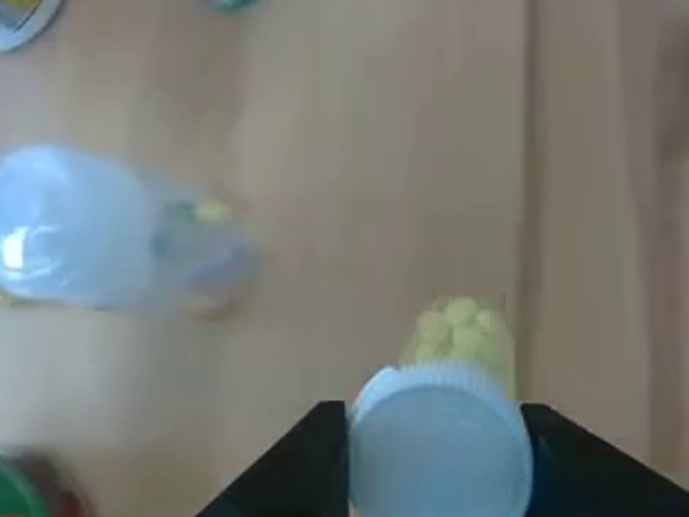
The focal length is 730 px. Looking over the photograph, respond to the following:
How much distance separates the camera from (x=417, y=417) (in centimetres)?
9.5

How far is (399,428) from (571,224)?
22.9 centimetres

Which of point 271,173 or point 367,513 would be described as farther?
point 271,173

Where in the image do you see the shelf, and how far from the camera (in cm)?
(296, 166), 19.2 cm

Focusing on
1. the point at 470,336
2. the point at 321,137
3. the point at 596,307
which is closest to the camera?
the point at 470,336

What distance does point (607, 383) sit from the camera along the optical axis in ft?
0.950

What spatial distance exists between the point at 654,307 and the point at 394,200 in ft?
0.519

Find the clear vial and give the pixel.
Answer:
(95,256)

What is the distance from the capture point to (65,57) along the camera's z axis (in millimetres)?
228

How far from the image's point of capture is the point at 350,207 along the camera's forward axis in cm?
18.4

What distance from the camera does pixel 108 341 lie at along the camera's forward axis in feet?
0.685

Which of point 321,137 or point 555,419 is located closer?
point 555,419

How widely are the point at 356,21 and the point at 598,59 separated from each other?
15.9 centimetres

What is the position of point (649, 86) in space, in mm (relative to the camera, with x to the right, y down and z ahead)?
(126, -71, 299)

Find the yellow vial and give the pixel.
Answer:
[444,437]

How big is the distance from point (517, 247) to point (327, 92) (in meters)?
0.064

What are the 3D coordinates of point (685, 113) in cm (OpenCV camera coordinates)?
(13.8, -5.9, 29.2)

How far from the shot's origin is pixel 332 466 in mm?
82

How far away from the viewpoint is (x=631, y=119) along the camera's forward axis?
0.300 m

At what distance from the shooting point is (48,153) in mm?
149
